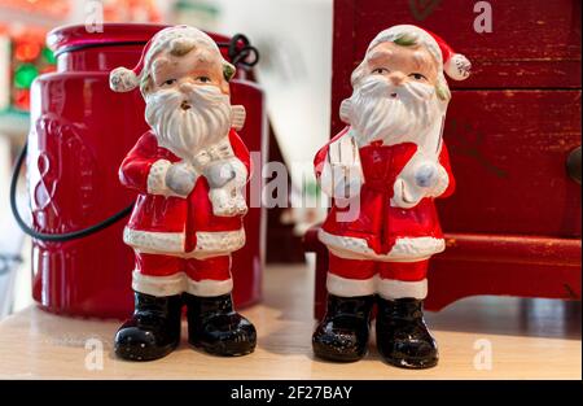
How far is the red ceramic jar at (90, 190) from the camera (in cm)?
33.5
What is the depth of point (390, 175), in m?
0.276
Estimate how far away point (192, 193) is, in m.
0.277
